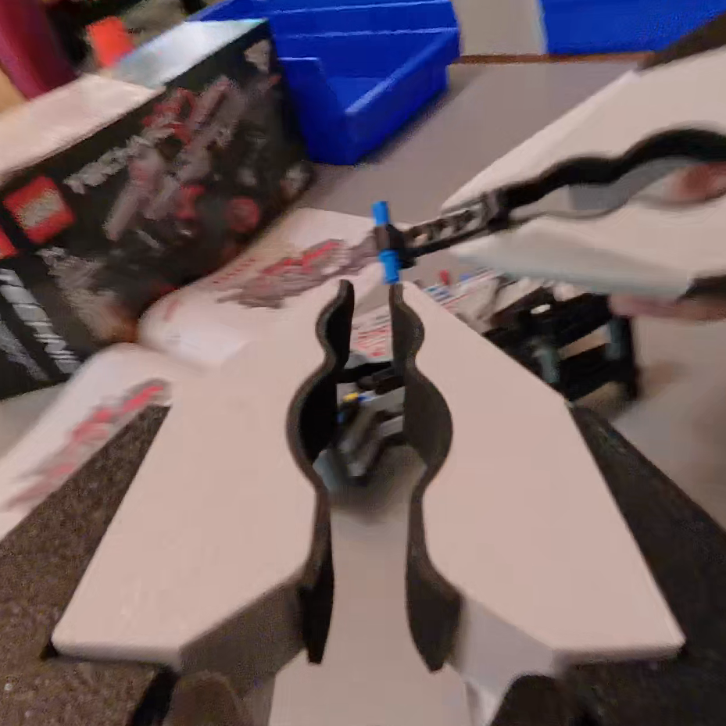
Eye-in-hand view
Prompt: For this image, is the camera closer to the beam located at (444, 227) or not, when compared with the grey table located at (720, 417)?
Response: yep

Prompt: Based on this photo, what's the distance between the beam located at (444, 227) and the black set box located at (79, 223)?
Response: 29.6 cm

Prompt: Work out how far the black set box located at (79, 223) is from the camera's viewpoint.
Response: 39.3 cm

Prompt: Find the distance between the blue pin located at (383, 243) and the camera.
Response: 17.8 cm

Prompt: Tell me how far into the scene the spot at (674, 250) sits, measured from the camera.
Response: 16.2 cm

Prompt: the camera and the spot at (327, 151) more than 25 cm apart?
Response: yep

